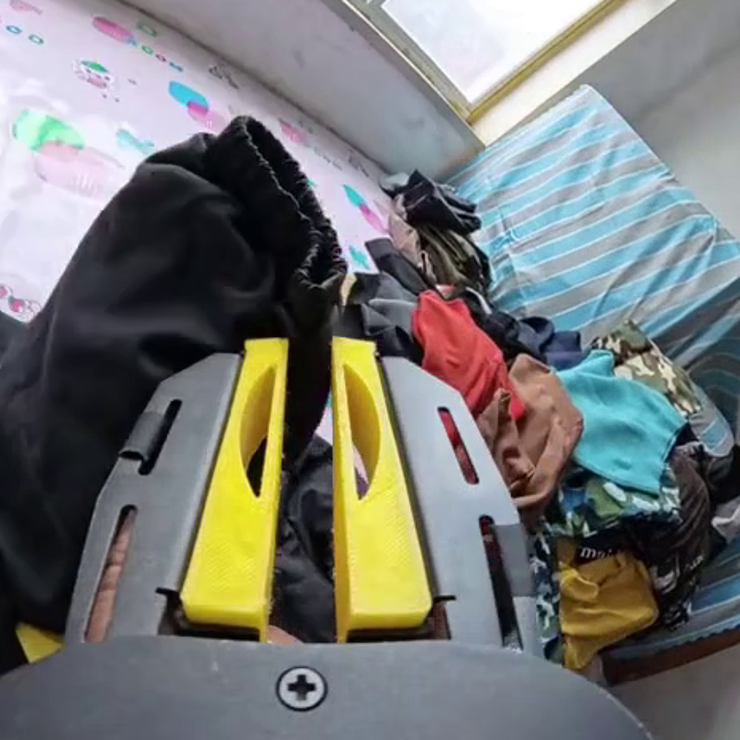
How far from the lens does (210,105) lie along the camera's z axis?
0.982 metres

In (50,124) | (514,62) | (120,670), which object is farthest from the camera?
(514,62)

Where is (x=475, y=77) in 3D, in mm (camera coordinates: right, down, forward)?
(548, -1352, 1824)

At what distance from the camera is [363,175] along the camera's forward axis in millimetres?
1596

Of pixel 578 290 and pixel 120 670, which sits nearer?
pixel 120 670

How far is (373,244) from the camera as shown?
1224 millimetres

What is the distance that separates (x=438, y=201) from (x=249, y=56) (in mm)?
814

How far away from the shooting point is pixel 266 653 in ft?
0.211

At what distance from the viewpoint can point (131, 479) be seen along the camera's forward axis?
0.309ft

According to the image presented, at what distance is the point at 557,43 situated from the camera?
1.672 metres

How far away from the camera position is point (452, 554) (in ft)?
0.304

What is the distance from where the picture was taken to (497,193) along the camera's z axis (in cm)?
170.9

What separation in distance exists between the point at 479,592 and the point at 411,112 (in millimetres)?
1878

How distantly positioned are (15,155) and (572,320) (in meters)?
1.502

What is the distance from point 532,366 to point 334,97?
1.227m

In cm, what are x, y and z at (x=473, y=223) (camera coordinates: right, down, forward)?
(36.0, -48.5, 145.3)

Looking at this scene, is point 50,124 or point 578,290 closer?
point 50,124

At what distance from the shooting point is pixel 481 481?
11.0 cm

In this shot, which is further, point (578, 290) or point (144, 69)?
point (578, 290)

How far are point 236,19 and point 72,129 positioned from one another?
91.2 cm

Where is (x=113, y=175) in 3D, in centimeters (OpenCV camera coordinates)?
(-40.4, -31.6, 59.5)

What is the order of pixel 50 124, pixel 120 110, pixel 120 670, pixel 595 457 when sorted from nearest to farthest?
pixel 120 670 < pixel 50 124 < pixel 120 110 < pixel 595 457

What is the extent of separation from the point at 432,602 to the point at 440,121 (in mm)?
1954
